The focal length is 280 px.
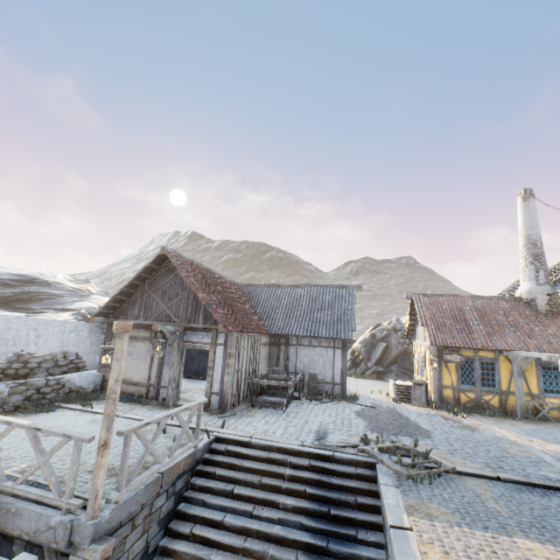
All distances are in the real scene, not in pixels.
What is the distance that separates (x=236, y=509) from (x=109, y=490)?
280 centimetres

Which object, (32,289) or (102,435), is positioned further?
(32,289)

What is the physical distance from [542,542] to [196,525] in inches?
252

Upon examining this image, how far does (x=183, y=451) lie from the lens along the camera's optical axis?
6.42 meters

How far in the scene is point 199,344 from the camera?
35.7 ft

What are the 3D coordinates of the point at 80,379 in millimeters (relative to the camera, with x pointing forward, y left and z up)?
(10742, 7671, -3810)

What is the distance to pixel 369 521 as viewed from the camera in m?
5.89

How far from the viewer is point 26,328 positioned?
9664 millimetres

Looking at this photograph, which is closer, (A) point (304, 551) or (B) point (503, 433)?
(A) point (304, 551)

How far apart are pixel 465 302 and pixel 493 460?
984 cm

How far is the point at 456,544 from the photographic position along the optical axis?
14.2ft

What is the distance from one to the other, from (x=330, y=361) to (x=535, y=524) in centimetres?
991

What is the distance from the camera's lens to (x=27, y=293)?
2048 centimetres

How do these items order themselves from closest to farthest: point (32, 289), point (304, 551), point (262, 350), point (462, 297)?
point (304, 551) < point (262, 350) < point (462, 297) < point (32, 289)

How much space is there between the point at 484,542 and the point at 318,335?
9.98m

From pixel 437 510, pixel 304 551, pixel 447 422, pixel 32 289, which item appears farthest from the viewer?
pixel 32 289

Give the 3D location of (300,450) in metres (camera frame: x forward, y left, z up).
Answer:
(7.39, -0.54, -4.49)

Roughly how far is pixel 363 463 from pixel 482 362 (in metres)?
9.94

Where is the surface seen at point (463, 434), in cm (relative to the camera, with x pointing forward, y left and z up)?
(965, -632, -532)

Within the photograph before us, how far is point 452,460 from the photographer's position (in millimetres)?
7391

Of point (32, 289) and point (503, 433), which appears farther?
point (32, 289)

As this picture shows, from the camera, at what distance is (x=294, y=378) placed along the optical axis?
41.7 feet

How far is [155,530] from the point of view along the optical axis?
18.6 feet
